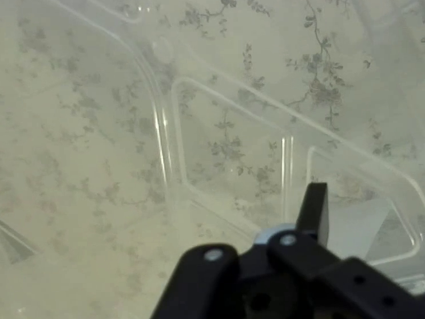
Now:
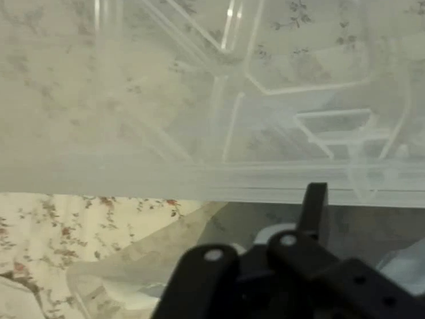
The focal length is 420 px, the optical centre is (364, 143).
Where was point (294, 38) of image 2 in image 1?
[335, 158]
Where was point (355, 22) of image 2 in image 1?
[387, 131]
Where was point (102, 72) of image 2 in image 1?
[176, 224]
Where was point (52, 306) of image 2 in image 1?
out of view
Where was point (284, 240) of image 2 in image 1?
on the gripper
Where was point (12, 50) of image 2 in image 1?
[99, 222]
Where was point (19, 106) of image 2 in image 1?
[111, 269]
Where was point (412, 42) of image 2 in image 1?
out of view
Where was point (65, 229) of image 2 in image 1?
out of view
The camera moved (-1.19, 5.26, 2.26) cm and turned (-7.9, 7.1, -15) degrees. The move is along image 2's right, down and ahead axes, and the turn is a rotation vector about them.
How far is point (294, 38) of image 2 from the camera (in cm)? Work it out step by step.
In image 1: (335, 158)
Lens distortion: small
Without the rotation = (335, 158) rotated by (7.9, -7.1, 15) degrees = (287, 85)
Disparity in y = 85 - 38 = 47 px
Pixels from centre = 85 - 143 = -58 px
Depth = (focal length · move down - pixels from centre · move ahead) / disparity = (420 · 5.26 - (-58) · 2.26) / 47 = (2209.2 - (-131.08)) / 47 = 2340.28 / 47 = 49.8 cm
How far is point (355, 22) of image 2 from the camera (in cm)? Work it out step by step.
In image 1: (387, 131)
Lens distortion: small
Without the rotation = (387, 131) rotated by (7.9, -7.1, 15) degrees = (345, 73)
Disparity in y = 73 - 22 = 51 px
Pixels from centre = 73 - 143 = -70 px
Depth = (focal length · move down - pixels from centre · move ahead) / disparity = (420 · 5.26 - (-70) · 2.26) / 51 = (2209.2 - (-158.2)) / 51 = 2367.4 / 51 = 46.4 cm
